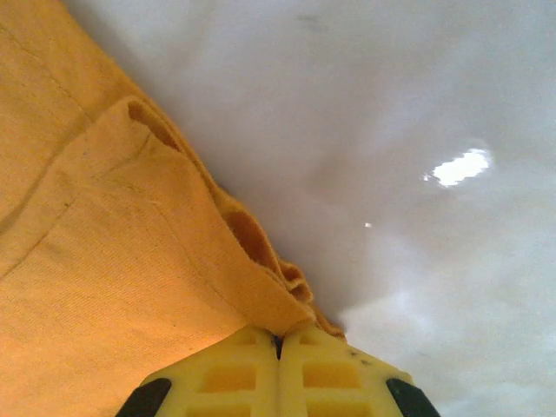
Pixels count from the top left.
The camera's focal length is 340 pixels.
Please identify which of the spot at pixel x=340, y=16 and the spot at pixel x=447, y=307 is nearest the camera. Use a full sentence. Of the two, the spot at pixel x=340, y=16 and the spot at pixel x=447, y=307, the one nearest the camera is the spot at pixel x=340, y=16.
From where the camera sits, does the spot at pixel x=202, y=285 lie nearer than the spot at pixel x=389, y=46? Answer yes or no. no
Depth to the spot at pixel x=123, y=242, please. Round it. Use a full sentence. In camera coordinates, the spot at pixel x=123, y=242 has a depth of 0.08m.
Quick one: depth of the spot at pixel x=383, y=169? Round it. Use a full sentence. The camera is separated from the spot at pixel x=383, y=169 by 0.08m.
